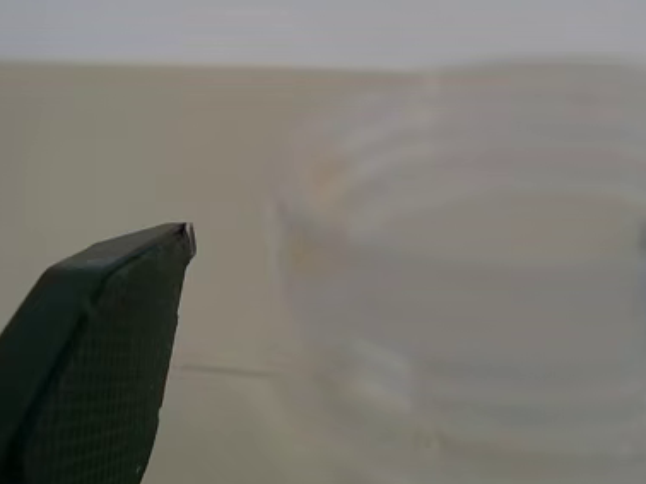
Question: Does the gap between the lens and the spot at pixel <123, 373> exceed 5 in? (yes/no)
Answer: No.

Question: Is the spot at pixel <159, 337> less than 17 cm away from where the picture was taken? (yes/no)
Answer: Yes.

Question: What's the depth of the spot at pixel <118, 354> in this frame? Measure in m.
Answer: The spot at pixel <118, 354> sits about 0.077 m away.

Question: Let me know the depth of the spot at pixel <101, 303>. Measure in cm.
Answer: 7.2 cm from the camera.

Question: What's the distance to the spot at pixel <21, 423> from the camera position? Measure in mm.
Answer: Roughly 61 mm.

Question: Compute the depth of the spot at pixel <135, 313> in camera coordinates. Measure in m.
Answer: Estimated at 0.081 m.

